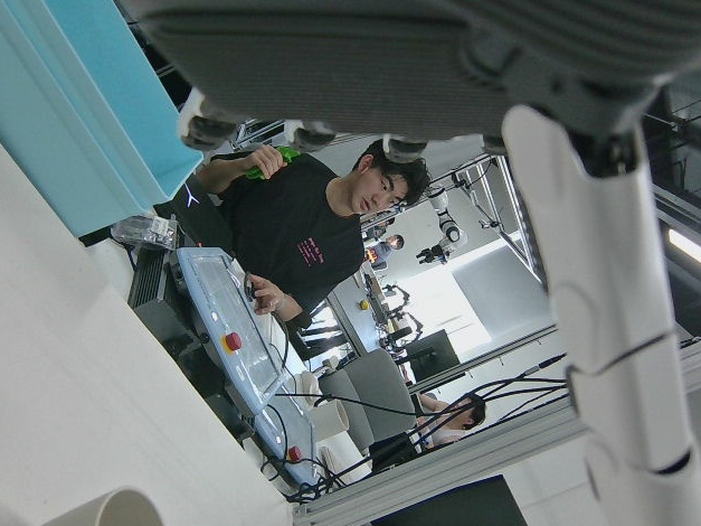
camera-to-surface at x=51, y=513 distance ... 41.3 cm
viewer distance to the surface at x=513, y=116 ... 8.0 cm
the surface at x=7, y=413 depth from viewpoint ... 41.3 cm
